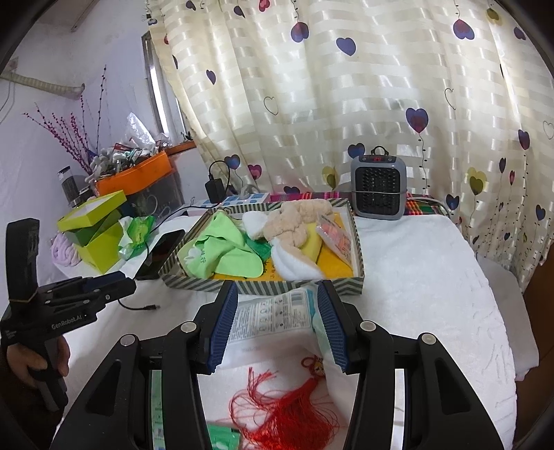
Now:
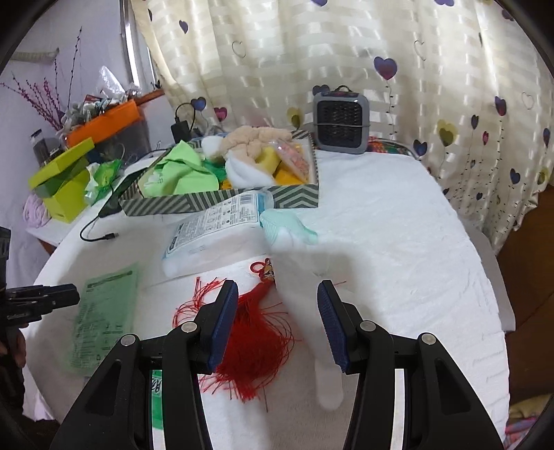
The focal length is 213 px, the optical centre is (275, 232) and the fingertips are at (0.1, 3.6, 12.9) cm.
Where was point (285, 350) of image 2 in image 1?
[331, 433]
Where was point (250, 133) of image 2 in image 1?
[295, 218]
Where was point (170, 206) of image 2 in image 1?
[214, 288]
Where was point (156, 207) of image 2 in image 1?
[199, 286]
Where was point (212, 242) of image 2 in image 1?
[265, 344]
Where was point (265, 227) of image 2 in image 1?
[317, 333]
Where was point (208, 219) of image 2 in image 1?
[260, 318]
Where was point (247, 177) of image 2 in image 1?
[295, 271]
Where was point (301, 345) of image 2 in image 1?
[344, 430]
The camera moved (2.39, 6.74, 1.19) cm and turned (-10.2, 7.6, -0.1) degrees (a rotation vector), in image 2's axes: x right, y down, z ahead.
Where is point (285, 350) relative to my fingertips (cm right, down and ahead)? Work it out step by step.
In image 1: (331, 433)
Lens distortion: too large to triangulate
Estimated depth ≈ 14.5 cm
Right of the camera ≈ 0.8 cm
Down from the camera ≈ 9.1 cm
Offset = (right, down, depth) - fingertips = (0.8, 9.1, 14.5) - (0.1, 3.6, 12.9) = (0.7, 5.5, 1.6) cm
Would closing now pinch that exact spot? no
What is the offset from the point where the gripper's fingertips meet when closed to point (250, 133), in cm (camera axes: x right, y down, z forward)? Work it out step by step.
In image 1: (295, 218)
Lens distortion: too large to triangulate
Estimated depth ≈ 27.9 cm
Right of the camera ≈ -3.5 cm
Down from the camera ≈ -14.0 cm
Offset = (right, down, depth) - fingertips = (-3.5, -14.0, 27.9) - (0.1, 3.6, 12.9) = (-3.6, -17.6, 15.0) cm
Would closing now pinch that exact spot? no
